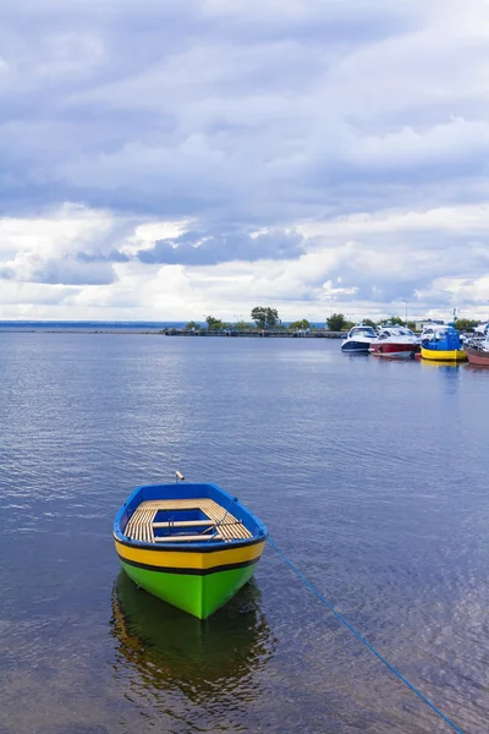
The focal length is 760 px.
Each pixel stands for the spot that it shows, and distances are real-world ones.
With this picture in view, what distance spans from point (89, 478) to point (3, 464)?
5.96 meters

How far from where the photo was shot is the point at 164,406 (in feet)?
214

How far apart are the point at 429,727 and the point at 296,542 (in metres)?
11.5

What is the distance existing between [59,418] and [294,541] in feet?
110

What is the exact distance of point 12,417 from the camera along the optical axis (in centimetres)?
5622

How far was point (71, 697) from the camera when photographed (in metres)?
15.8

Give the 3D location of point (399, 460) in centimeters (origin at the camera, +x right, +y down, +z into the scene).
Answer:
(838, 507, 4106)

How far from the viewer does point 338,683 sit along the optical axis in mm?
16484

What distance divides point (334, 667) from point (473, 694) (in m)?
3.05

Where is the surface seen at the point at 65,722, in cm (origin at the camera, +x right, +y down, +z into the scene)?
(-350, 694, 1481)

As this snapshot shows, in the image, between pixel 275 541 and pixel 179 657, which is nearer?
pixel 179 657

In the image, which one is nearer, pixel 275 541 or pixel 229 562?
pixel 229 562

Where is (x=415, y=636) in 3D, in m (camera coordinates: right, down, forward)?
(4.20, 6.64, 18.67)

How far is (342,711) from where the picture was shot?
1534 centimetres

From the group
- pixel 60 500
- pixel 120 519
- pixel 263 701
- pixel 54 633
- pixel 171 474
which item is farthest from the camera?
pixel 171 474

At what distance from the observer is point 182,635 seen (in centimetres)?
1856

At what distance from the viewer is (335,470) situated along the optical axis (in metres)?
38.2

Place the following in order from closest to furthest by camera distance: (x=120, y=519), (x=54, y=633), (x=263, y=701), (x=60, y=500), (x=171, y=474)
(x=263, y=701) < (x=54, y=633) < (x=120, y=519) < (x=60, y=500) < (x=171, y=474)

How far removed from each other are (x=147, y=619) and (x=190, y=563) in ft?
8.00

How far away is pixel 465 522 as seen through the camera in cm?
2859

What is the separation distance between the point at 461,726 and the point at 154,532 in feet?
35.1

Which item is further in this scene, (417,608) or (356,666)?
(417,608)

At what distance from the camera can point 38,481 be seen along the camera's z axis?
113 feet
